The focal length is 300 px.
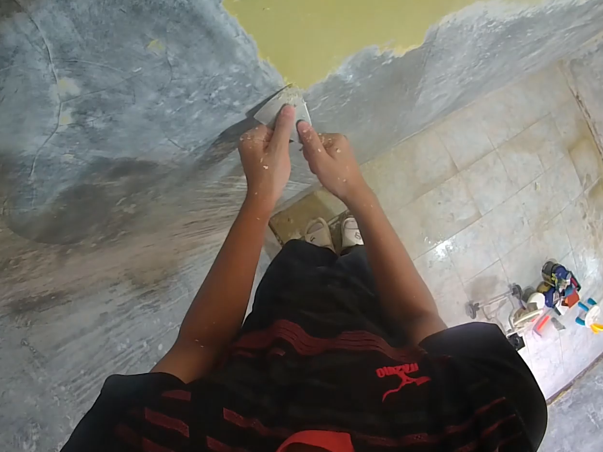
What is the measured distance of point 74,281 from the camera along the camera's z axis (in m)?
0.588

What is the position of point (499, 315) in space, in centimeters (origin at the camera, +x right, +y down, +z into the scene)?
(164.3, 72.1, 197.8)

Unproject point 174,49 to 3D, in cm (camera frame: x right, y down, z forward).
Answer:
(-9.9, -14.0, 18.8)

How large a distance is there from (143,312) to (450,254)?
6.795ft

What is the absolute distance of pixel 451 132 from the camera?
6.439ft

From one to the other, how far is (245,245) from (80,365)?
1.726ft

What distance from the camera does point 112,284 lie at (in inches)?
27.89

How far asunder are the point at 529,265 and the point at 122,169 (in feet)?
8.931

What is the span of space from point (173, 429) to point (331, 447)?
0.121m

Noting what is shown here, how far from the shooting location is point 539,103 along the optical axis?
1.747m

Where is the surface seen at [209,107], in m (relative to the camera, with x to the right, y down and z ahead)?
(-0.106, -0.137, 0.313)

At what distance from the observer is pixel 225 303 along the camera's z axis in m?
0.388

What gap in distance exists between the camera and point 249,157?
0.383m

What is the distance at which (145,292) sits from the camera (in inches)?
32.39

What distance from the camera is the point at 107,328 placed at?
61.2cm

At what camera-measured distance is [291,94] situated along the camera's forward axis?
14.57 inches

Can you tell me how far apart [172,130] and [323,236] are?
1105mm
